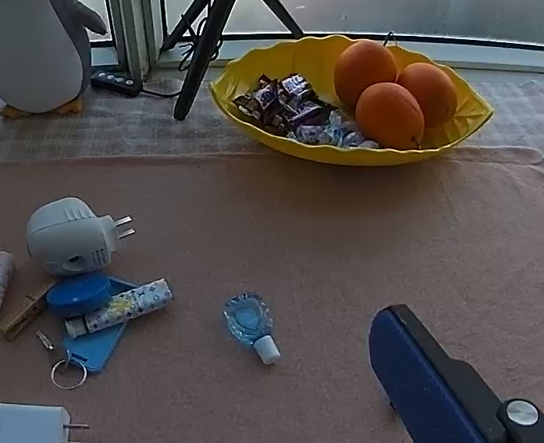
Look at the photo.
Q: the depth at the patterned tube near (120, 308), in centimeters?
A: 33.6
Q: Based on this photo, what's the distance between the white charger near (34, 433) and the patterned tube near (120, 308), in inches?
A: 4.4
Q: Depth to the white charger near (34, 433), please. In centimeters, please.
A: 25.8
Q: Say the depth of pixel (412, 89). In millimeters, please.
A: 491
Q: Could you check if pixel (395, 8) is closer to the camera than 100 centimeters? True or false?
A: true
